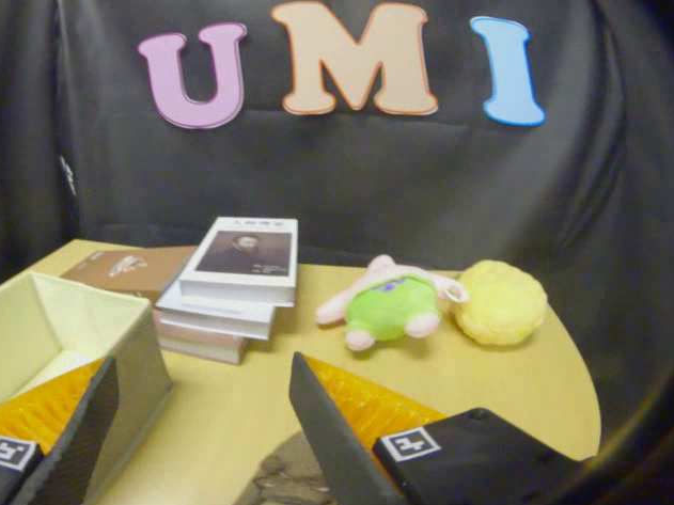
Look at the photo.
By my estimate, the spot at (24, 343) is 11.8 inches from the camera.
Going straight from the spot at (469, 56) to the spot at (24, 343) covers 42.8 inches.
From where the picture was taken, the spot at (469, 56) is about 27.4 inches away.
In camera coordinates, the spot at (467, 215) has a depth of 33.9 inches.
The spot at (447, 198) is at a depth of 33.4 inches.
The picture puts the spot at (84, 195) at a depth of 33.9 inches.
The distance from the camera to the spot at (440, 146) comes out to 31.5 inches.
